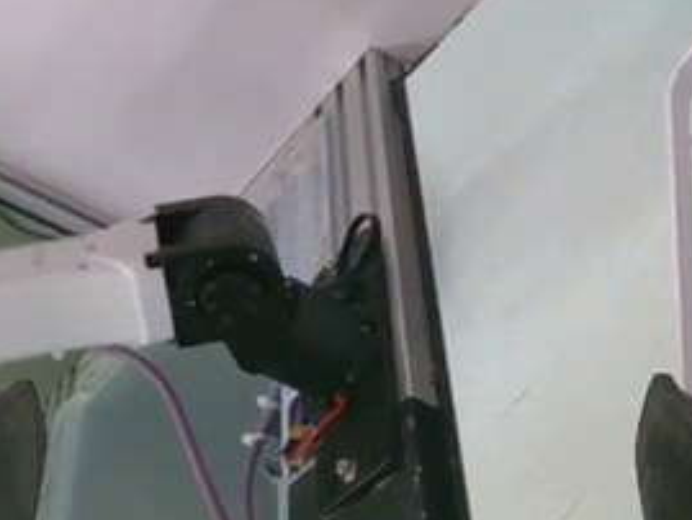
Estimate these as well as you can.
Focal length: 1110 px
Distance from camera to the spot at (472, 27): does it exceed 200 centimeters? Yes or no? No
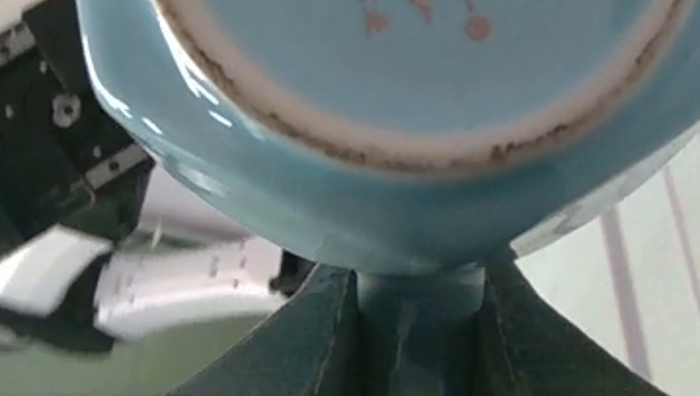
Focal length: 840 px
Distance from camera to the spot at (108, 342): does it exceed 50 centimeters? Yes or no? Yes
